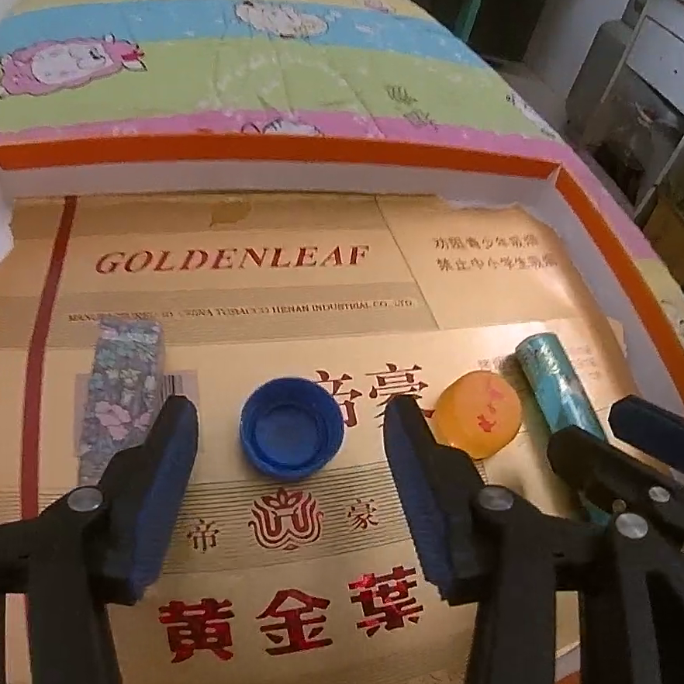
**Which way should a wrist camera swing, left or right, to re-center its view from the floral lighter to the orange cap at pixel (478, 412)? Format: JSON**
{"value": "right"}

**Suppose a robot labels objects in order along a horizontal pass, and the floral lighter gets an earlier label than the orange cap at pixel (478, 412). Did it start at the right or left? Format: JSON**
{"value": "left"}

